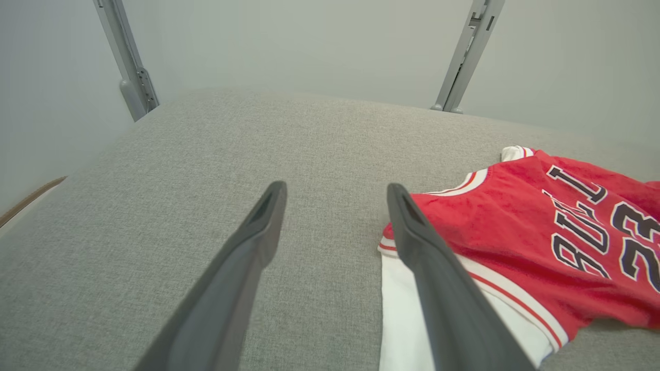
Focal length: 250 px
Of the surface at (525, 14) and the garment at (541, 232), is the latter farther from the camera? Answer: no
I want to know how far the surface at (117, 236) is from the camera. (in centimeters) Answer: about 21.4 centimeters
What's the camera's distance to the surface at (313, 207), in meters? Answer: about 0.249 meters
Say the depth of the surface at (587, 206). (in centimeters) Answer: about 24.1 centimeters
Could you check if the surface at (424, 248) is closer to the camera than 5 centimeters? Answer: no
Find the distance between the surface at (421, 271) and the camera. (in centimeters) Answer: about 7.4 centimeters
